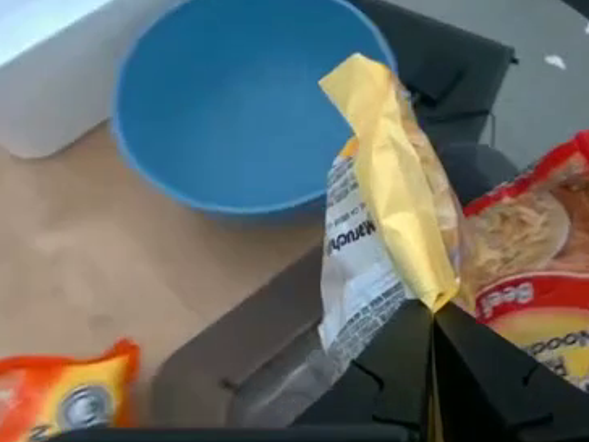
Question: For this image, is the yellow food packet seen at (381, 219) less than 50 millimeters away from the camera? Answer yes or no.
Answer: no

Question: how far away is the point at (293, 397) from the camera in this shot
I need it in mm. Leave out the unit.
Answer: 285

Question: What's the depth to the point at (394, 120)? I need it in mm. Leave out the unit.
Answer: 113

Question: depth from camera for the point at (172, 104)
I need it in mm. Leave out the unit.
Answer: 326

